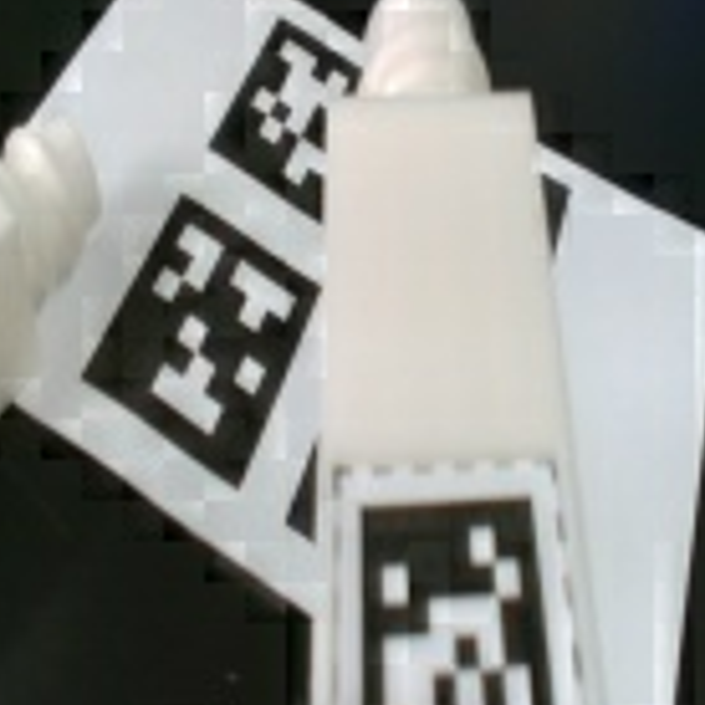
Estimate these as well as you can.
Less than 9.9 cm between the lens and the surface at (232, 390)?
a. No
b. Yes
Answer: a. No
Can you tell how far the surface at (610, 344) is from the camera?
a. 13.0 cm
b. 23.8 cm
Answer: b. 23.8 cm
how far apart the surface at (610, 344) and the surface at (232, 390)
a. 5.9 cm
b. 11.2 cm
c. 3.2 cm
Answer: b. 11.2 cm
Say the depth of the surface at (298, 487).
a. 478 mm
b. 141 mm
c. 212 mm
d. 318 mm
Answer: c. 212 mm
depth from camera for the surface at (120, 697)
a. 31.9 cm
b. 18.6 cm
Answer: b. 18.6 cm
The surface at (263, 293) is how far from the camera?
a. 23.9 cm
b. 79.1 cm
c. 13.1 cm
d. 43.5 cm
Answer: a. 23.9 cm
